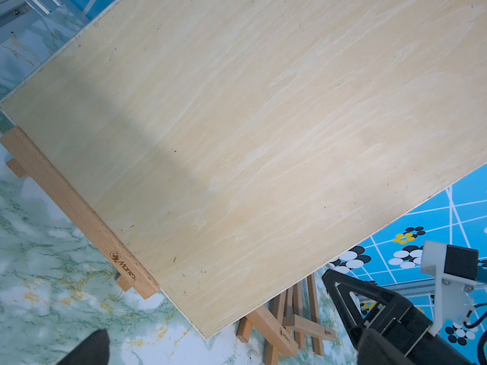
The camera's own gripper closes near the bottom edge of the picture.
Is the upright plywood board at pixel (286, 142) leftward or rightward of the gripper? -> right
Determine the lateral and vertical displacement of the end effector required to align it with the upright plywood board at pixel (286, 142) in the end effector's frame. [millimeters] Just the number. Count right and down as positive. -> (53, -24)
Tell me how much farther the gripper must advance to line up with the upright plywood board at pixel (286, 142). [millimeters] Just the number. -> 171
